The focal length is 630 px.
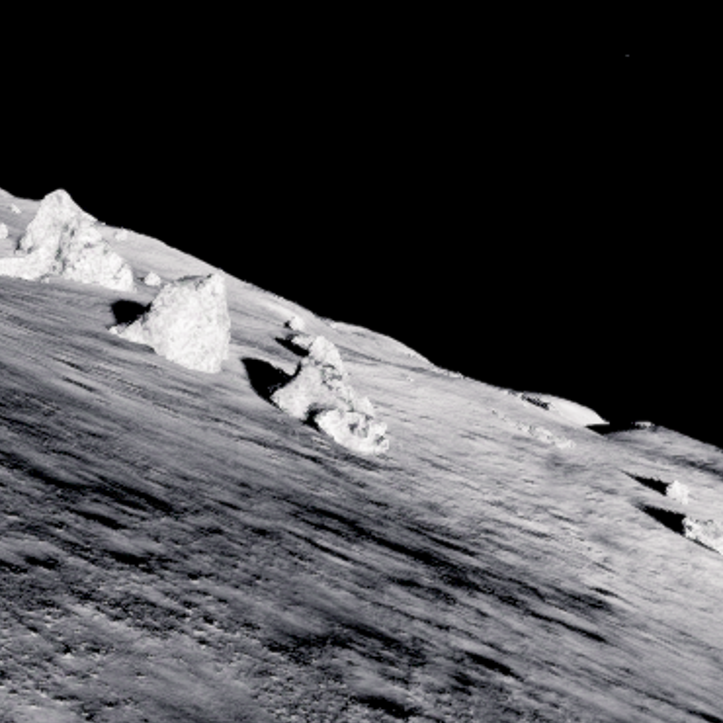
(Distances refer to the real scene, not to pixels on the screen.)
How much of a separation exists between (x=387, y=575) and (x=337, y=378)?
16.5 m

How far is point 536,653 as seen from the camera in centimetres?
1220

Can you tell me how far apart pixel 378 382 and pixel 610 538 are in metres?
18.6

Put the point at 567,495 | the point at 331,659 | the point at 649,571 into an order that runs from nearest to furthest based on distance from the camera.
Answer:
1. the point at 331,659
2. the point at 649,571
3. the point at 567,495

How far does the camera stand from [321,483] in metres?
18.7

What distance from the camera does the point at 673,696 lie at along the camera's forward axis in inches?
544

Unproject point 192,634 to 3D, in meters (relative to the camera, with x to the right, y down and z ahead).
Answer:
(-1.76, 2.77, 6.44)

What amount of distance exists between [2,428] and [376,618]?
676 centimetres

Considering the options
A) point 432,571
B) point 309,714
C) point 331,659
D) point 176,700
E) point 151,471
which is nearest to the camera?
point 176,700

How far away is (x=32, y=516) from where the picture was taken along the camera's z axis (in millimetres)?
7163

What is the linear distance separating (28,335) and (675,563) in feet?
101

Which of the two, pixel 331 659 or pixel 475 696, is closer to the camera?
pixel 331 659

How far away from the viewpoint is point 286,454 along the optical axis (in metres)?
20.5

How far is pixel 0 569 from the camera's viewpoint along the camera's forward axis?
5.64 metres

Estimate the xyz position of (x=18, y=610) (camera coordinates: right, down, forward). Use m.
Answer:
(-2.96, 2.14, 5.16)

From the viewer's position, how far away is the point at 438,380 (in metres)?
55.4

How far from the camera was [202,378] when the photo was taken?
1082 inches

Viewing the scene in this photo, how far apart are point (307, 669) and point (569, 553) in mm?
22060

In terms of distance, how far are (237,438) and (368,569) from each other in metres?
8.14

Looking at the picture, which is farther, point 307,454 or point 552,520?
point 552,520

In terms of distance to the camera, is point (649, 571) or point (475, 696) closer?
point (475, 696)

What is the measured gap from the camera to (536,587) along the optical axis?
61.0ft

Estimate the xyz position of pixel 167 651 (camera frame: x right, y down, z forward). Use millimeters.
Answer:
(-1837, 2681, 5831)
